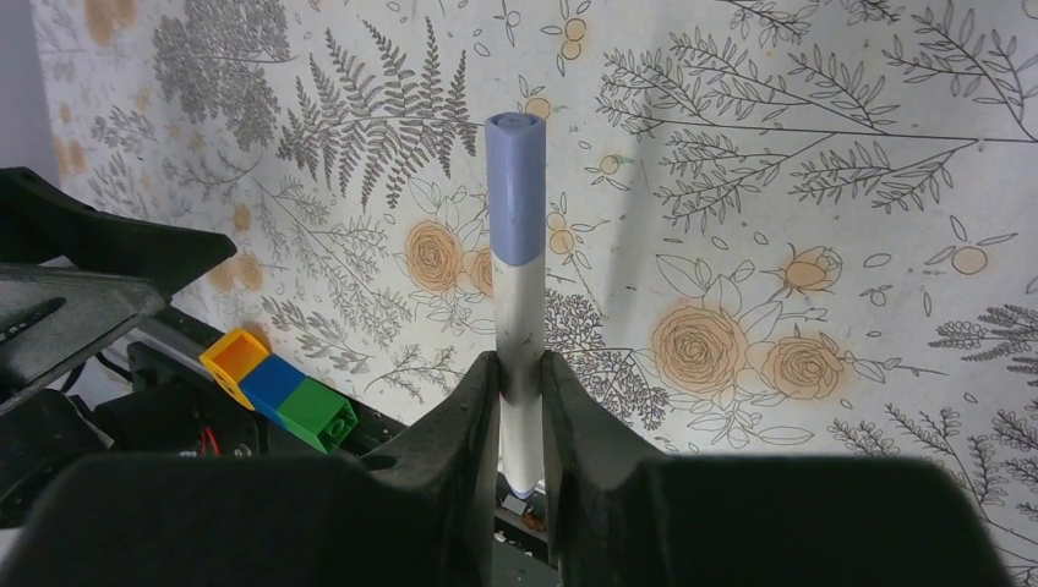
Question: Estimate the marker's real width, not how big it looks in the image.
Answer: around 12 millimetres

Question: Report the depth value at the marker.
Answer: around 99 millimetres

